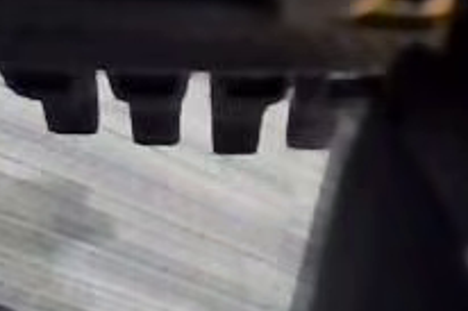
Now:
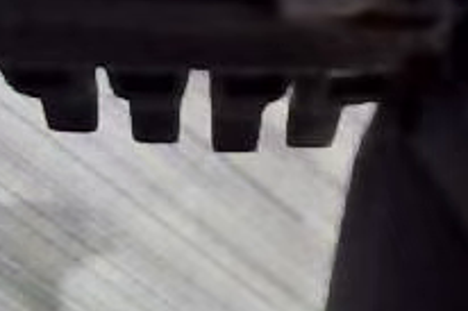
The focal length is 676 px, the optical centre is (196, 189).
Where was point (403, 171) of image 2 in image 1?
on the gripper
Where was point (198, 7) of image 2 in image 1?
on the gripper
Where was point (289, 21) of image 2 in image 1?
on the gripper
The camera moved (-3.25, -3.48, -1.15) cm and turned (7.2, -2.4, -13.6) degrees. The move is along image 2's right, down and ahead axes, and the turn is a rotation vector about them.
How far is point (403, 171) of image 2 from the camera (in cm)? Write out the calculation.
In image 1: it moves with the camera, so can't triangulate
Depth by eye ≈ 5.6 cm
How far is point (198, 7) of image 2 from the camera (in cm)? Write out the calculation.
In image 1: it moves with the camera, so can't triangulate
Depth by eye ≈ 5.6 cm
